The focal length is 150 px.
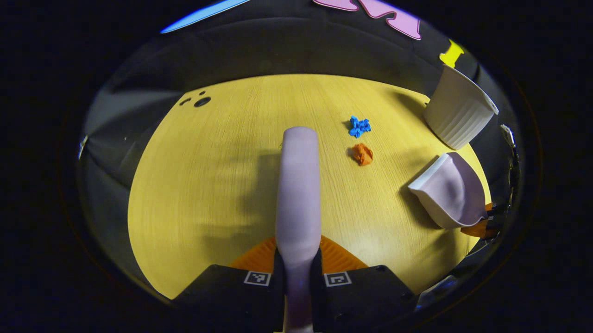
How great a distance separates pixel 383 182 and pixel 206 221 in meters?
0.290

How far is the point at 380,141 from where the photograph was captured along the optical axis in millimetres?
260

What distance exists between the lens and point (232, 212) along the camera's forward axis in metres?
0.191

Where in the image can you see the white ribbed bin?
[458, 110]

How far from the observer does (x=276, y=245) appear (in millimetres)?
106

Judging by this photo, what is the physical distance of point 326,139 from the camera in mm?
258

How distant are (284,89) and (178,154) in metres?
0.322

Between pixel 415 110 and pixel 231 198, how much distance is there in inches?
23.28

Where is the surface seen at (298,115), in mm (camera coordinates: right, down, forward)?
(4, -130, 289)

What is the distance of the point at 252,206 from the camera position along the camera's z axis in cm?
19.7

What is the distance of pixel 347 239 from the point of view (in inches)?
6.88

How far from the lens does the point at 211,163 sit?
230 mm

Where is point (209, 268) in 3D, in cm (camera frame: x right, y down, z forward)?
(-5.5, 7.1, 6.1)

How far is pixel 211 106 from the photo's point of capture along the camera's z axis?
1.033 ft

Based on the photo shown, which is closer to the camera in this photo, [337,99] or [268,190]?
[268,190]

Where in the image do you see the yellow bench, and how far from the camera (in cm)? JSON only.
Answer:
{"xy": [208, 185], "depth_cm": 21.0}

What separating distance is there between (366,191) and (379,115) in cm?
23.3

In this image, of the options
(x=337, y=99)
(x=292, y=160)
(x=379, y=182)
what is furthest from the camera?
(x=337, y=99)

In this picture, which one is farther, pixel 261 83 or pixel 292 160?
pixel 261 83
